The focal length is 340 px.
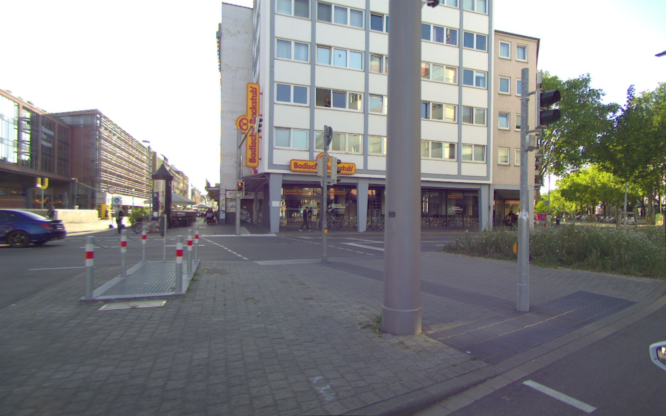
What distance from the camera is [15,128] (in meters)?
50.7

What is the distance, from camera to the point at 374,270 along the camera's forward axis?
32.9ft

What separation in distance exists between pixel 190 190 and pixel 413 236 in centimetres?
6509

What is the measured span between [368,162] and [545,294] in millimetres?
17854

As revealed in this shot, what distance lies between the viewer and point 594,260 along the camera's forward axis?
8.72 meters

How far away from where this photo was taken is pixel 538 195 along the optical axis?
6070cm

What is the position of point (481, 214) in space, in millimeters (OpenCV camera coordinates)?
(11763, 304, 27482)

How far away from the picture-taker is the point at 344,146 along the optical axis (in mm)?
23573

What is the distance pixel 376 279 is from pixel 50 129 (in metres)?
75.0

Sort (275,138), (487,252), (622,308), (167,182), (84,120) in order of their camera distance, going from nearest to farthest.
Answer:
(622,308) < (487,252) < (275,138) < (167,182) < (84,120)

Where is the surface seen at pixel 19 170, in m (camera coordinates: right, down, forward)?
(-48.05, -5.79, 51.85)

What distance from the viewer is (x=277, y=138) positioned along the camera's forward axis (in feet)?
73.3

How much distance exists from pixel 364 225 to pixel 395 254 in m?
20.3

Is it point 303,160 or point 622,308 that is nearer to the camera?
point 622,308

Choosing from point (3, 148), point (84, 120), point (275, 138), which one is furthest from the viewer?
point (84, 120)

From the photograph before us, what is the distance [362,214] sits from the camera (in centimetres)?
2436

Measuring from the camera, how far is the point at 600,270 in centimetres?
814

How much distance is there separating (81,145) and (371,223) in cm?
6696

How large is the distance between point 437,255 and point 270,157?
13.5 metres

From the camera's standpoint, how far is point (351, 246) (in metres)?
15.3

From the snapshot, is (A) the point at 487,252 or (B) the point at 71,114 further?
(B) the point at 71,114

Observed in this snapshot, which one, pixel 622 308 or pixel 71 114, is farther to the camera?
pixel 71 114

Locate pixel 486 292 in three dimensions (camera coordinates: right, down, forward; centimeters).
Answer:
(319, 168, 723)
